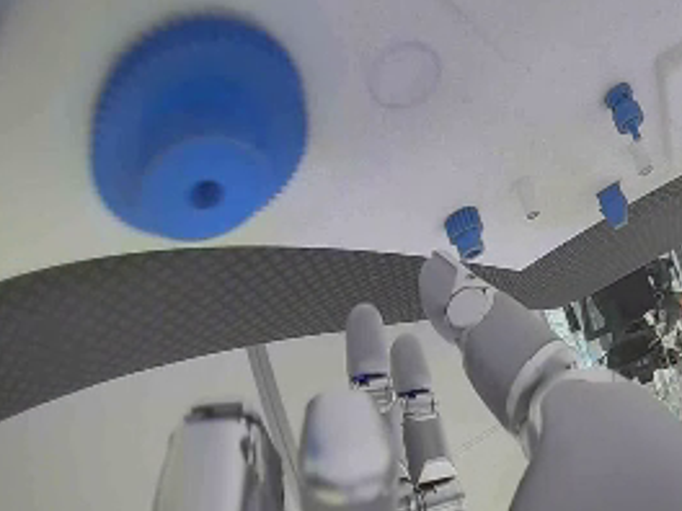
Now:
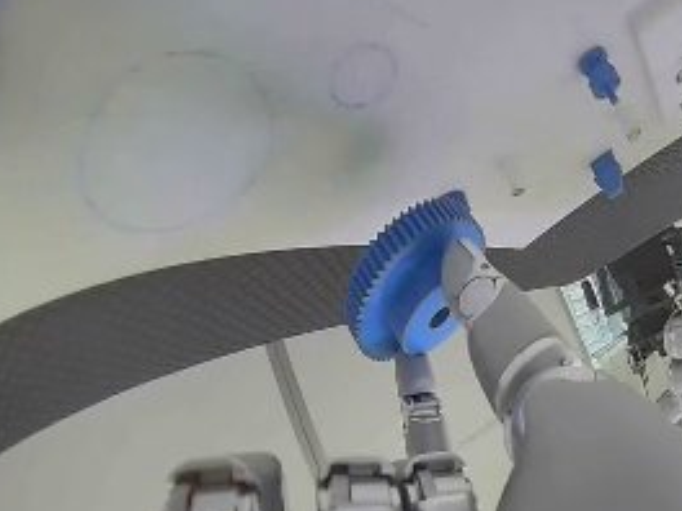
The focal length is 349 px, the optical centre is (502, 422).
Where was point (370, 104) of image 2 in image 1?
[406, 107]
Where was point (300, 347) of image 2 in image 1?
[284, 354]
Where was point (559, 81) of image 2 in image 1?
[585, 111]
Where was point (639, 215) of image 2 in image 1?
[633, 246]
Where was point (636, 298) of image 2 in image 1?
[618, 325]
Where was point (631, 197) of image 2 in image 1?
[630, 228]
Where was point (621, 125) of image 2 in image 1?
[634, 159]
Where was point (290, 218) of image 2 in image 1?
[305, 214]
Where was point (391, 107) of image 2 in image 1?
[425, 113]
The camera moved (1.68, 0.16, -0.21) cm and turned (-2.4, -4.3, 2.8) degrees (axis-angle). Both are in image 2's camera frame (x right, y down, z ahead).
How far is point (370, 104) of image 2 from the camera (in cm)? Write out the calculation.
Same point in image 1: (406, 107)
Lens distortion: too large to triangulate
Depth ≈ 9.8 cm
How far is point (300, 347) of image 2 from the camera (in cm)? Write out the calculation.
Same point in image 1: (284, 354)
Lens distortion: too large to triangulate
Depth ≈ 83.8 cm
